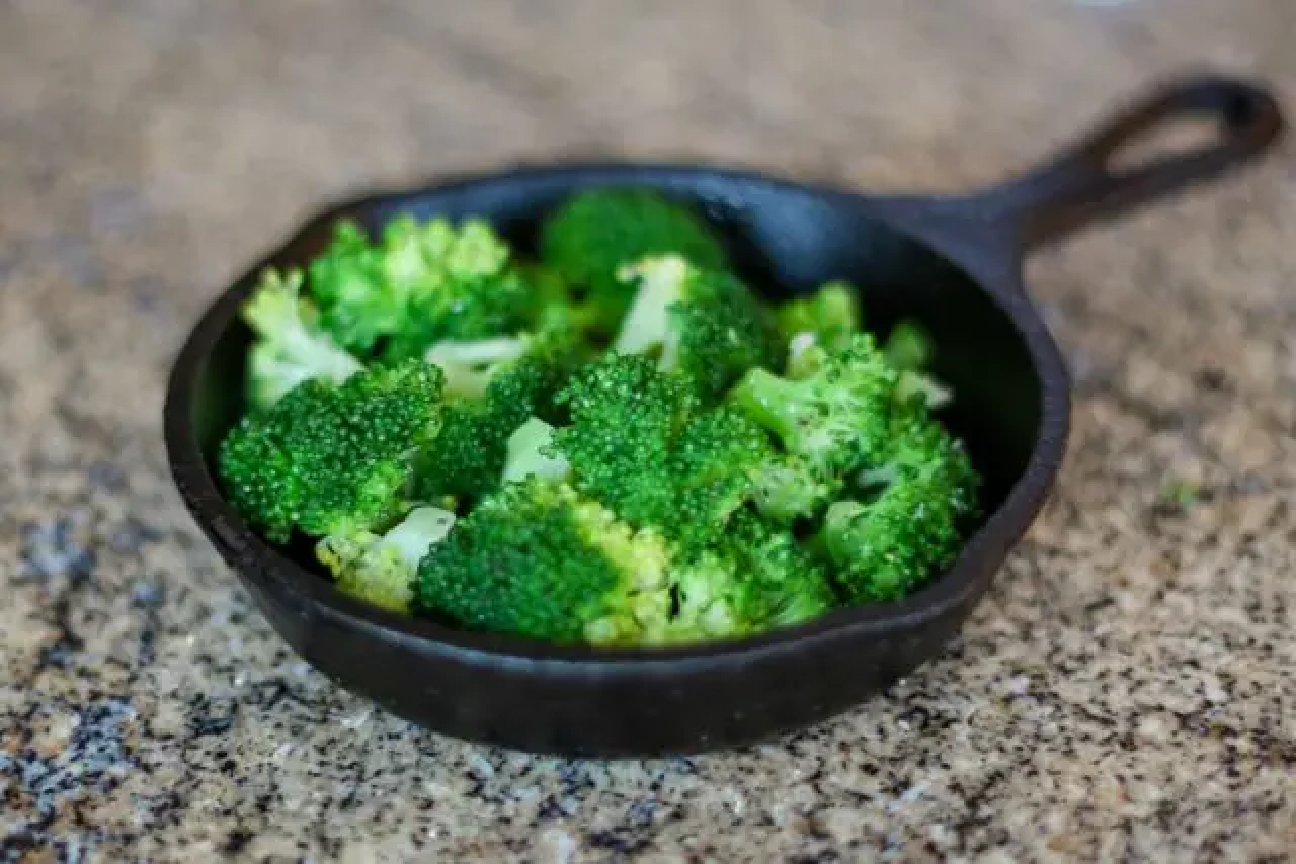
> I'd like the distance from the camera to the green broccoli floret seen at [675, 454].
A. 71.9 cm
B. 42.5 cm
B
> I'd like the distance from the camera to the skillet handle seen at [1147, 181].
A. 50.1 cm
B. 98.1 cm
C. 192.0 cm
A
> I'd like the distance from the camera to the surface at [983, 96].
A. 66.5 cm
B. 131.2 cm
A
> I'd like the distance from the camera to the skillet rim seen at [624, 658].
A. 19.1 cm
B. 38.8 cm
B
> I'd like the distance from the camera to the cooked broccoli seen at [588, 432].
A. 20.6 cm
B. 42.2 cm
B
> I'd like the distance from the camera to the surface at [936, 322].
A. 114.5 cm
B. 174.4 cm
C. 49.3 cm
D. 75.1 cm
C
